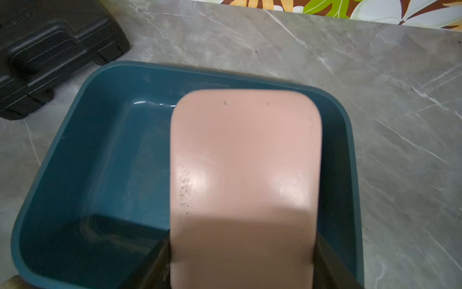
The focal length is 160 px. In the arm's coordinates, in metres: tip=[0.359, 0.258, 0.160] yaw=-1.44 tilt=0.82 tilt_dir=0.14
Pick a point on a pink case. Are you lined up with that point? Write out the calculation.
Pink case: at (244, 163)
Going straight down, the gripper lands at: (230, 220)
Error right in the image ≈ 0.006 m
Error up in the image ≈ 0.032 m
Image right, in the arm's axes = (cos(yaw), sin(yaw)) = (cos(-1.44), sin(-1.44)) = (0.130, -0.991)
Image up, in the arm's axes = (-sin(yaw), cos(yaw)) = (0.991, 0.130)
Move = error right × image right + error up × image up = 0.006 × (0.130, -0.991) + 0.032 × (0.991, 0.130) = (0.032, -0.002) m
Goal = tip + move = (0.359, 0.258) + (0.032, -0.002) = (0.391, 0.256) m
Length of the move = √(0.032² + (-0.002)²) = 0.032 m
Lined up (within 0.02 m)? 0.032 ≥ 0.02, so no
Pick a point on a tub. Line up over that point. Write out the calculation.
Tub: at (105, 149)
Going straight down, the gripper lands at: (230, 220)
Error right in the image ≈ -0.192 m
Error up in the image ≈ 0.091 m
Image right, in the arm's axes = (cos(yaw), sin(yaw)) = (cos(-1.44), sin(-1.44)) = (0.130, -0.991)
Image up, in the arm's axes = (-sin(yaw), cos(yaw)) = (0.991, 0.130)
Move = error right × image right + error up × image up = -0.192 × (0.130, -0.991) + 0.091 × (0.991, 0.130) = (0.065, 0.202) m
Goal = tip + move = (0.359, 0.258) + (0.065, 0.202) = (0.424, 0.460) m
Length of the move = √(0.065² + 0.202²) = 0.212 m
Lined up before moving (within 0.02 m)? 0.212 ≥ 0.02, so no
